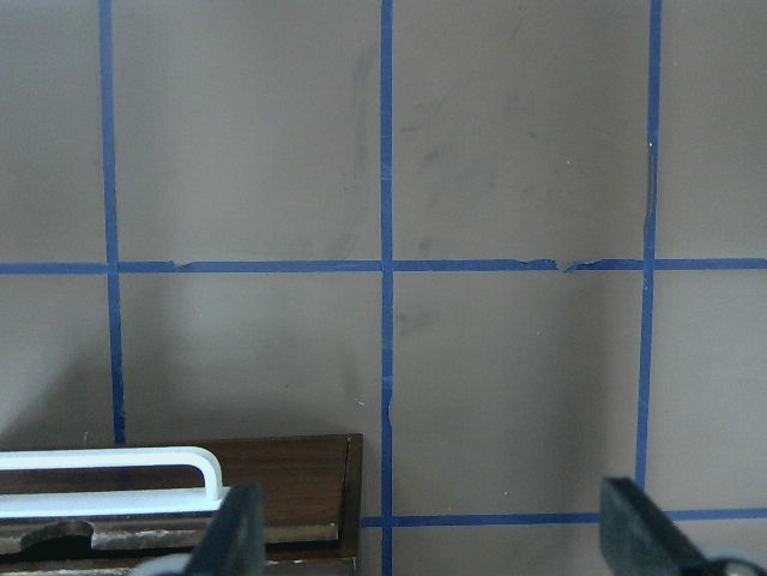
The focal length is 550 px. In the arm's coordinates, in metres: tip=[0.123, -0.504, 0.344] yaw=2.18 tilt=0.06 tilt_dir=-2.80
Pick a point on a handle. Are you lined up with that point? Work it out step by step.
Handle: at (169, 498)
Spot straight below the gripper: (394, 339)
Error right in the image ≈ -0.146 m
Error up in the image ≈ -0.074 m
Image right, in the arm's axes = (cos(yaw), sin(yaw)) = (cos(2.18), sin(2.18)) = (-0.572, 0.820)
Image up, in the arm's axes = (-sin(yaw), cos(yaw)) = (-0.820, -0.572)
Move = error right × image right + error up × image up = -0.146 × (-0.572, 0.820) + (-0.074) × (-0.820, -0.572) = (0.144, -0.077) m
Goal = tip + move = (0.123, -0.504) + (0.144, -0.077) = (0.267, -0.581) m
Distance to move = √(0.144² + (-0.077)²) = 0.163 m
Lined up (within 0.02 m)? 0.163 ≥ 0.02, so no
